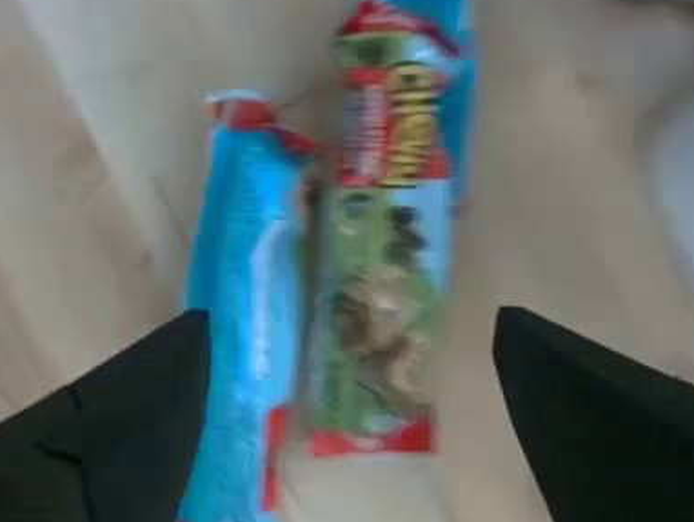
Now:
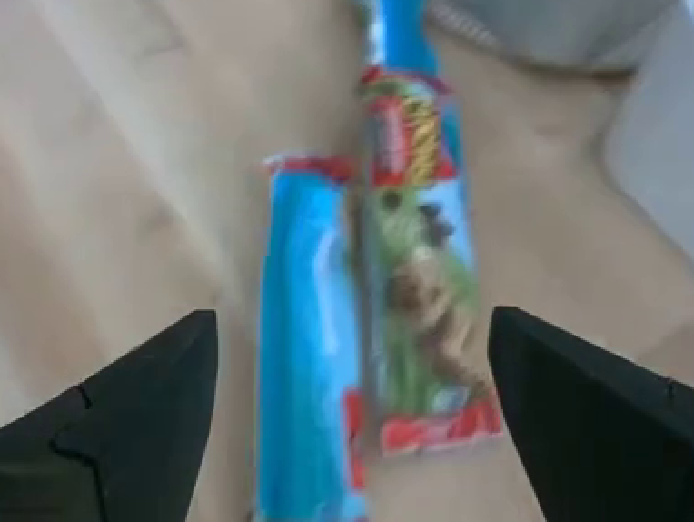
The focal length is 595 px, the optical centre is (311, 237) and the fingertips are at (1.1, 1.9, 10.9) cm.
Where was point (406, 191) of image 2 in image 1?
[376, 192]
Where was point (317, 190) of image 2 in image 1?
[264, 171]
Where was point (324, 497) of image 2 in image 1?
[231, 511]
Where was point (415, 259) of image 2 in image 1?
[372, 275]
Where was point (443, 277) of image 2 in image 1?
[402, 297]
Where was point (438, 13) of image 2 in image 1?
out of view
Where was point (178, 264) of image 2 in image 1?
[102, 215]
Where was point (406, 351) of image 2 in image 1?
[346, 371]
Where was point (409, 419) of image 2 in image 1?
[342, 432]
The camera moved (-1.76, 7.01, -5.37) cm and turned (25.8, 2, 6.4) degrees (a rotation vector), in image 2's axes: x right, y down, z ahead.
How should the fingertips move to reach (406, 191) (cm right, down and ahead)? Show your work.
Match in image 1: (376, 192)
Lens distortion: small
With the camera's turn undone = (376, 192) rotated by (-25.8, -2, -6.4) degrees = (369, 464)
Shift in y = 464 − 191 = 273 px
Pixels from centre = 464 − 237 = 227 px
Depth = (focal length × move down − pixels from centre × move ahead) ÷ shift = (595 × 7.01 − 227 × (-5.37)) ÷ 273 = (4170.95 − (-1218.99)) ÷ 273 = 5389.94 ÷ 273 = 19.7 cm
Right of the camera = (x − centre x) × depth ÷ focal length = (406 − 311) × 19.7 ÷ 595 = 3.1 cm
Down from the camera = (y − centre y) × depth ÷ focal length = (191 − 237) × 19.7 ÷ 595 = -1.5 cm
Offset = (right, down, depth) − fingertips = (3.1, -1.5, 19.7) − (1.1, 1.9, 10.9) = (2.0, -3.4, 8.8) cm
If I closed now, would that point be between the fingertips? no
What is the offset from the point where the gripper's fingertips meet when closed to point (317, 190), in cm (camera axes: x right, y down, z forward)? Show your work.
Match in image 1: (264, 171)
Lens distortion: small
With the camera's turn undone = (264, 171) rotated by (-25.8, -2, -6.4) degrees = (248, 455)
Shift in y = 455 − 190 = 265 px
Pixels from centre = 455 − 237 = 218 px
Depth = (focal length × move down − pixels from centre × move ahead) ÷ shift = (595 × 7.01 − 218 × (-5.37)) ÷ 265 = (4170.95 − (-1170.66)) ÷ 265 = 5341.61 ÷ 265 = 20.2 cm
Right of the camera = (x − centre x) × depth ÷ focal length = (317 − 311) × 20.2 ÷ 595 = 0.2 cm
Down from the camera = (y − centre y) × depth ÷ focal length = (190 − 237) × 20.2 ÷ 595 = -1.6 cm
Offset = (right, down, depth) − fingertips = (0.2, -1.6, 20.2) − (1.1, 1.9, 10.9) = (-0.9, -3.5, 9.3) cm
If I closed now, would that point be between the fingertips? no
